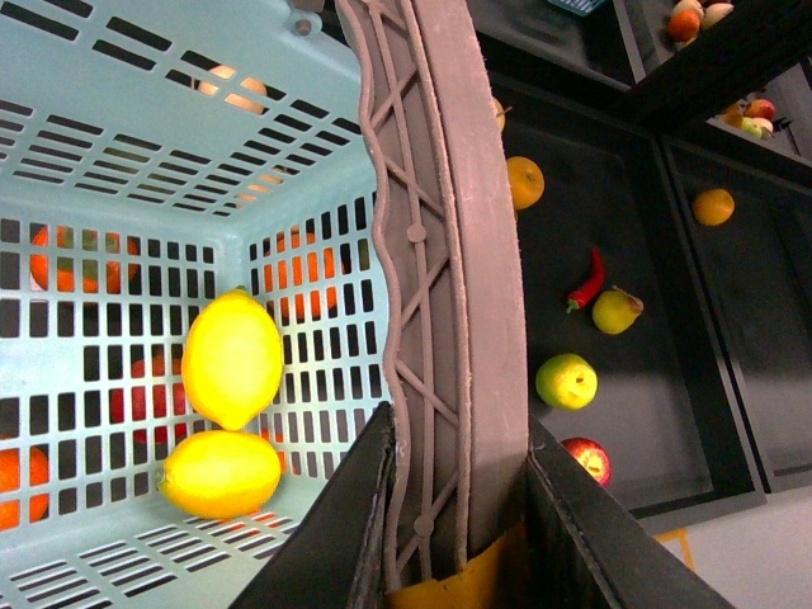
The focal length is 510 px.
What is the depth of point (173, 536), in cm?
27.9
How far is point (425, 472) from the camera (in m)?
0.078
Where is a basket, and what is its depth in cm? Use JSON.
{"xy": [170, 178], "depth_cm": 30.2}
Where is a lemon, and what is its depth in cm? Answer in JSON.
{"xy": [232, 355], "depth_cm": 30.7}
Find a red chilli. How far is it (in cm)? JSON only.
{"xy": [579, 297], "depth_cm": 81.9}
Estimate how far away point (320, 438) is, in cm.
32.4
